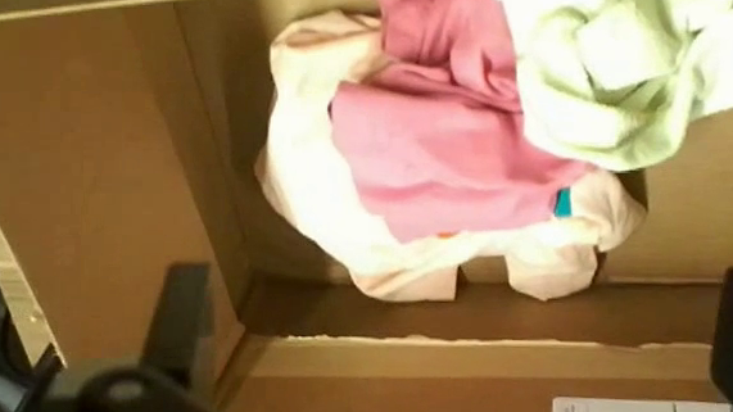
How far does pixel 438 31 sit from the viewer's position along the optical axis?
58.3 centimetres

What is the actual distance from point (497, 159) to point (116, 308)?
0.830 ft

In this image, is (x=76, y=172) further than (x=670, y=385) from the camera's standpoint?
No

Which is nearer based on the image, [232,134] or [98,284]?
[98,284]

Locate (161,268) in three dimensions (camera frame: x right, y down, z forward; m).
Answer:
(-0.139, 0.043, 0.629)

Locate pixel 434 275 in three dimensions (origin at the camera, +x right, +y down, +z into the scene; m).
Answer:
(0.050, 0.051, 0.713)

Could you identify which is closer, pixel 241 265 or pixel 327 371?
pixel 327 371

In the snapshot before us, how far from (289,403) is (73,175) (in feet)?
0.763

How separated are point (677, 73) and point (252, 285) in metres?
0.378

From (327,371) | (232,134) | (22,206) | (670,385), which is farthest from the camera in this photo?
(232,134)

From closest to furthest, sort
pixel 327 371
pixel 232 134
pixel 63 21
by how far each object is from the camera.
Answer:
pixel 63 21
pixel 327 371
pixel 232 134

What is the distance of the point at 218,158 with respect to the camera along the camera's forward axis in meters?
0.723

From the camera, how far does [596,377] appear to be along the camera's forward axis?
2.056ft

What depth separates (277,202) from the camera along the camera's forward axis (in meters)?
0.708

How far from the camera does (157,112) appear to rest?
0.631m

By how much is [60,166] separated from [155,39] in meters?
0.151

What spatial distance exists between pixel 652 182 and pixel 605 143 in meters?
0.125

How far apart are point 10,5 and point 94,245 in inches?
7.34

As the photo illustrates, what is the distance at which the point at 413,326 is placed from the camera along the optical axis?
0.708 metres

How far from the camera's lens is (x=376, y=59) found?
60.8 centimetres

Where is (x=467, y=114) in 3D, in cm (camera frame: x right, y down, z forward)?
(6.1, -5.6, 58.2)

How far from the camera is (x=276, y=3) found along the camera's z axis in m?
0.656

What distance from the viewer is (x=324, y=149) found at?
643 millimetres
